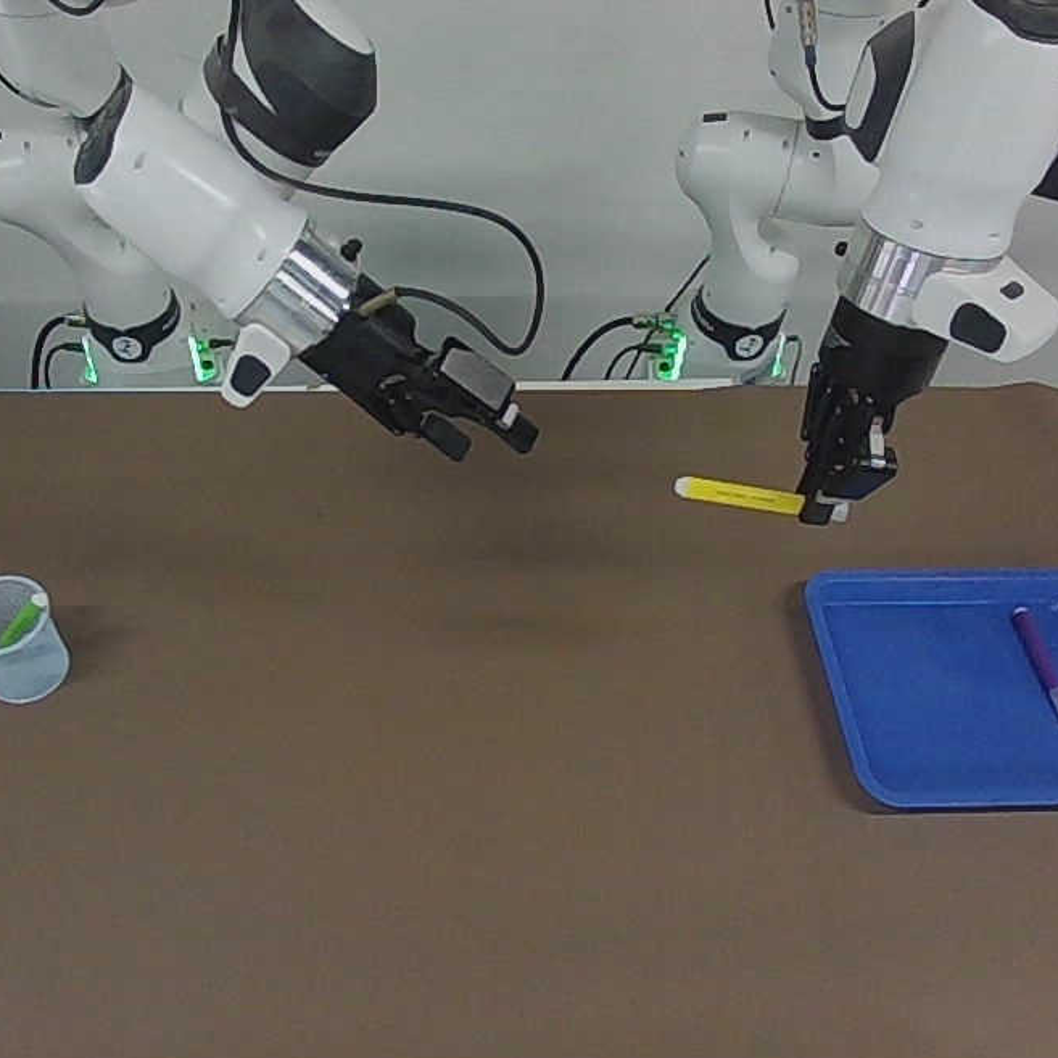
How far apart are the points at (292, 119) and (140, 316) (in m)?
0.691
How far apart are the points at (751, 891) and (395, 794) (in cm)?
33.3
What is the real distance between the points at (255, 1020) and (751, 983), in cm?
41.8
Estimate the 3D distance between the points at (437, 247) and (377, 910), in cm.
131.6
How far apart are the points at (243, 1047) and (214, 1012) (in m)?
0.038
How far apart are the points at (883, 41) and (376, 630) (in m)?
0.672
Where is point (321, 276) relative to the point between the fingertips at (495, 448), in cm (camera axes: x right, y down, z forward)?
-11.8, -9.5, -12.4
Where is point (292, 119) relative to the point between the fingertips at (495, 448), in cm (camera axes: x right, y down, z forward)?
-13.6, -19.3, -13.0
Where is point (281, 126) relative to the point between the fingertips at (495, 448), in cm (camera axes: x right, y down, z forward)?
-14.4, -19.0, -12.7
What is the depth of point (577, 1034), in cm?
81.2
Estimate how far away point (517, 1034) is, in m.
0.812
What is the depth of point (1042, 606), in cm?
106.5
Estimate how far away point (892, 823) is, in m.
0.919
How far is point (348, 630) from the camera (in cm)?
103.8
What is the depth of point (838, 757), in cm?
95.3
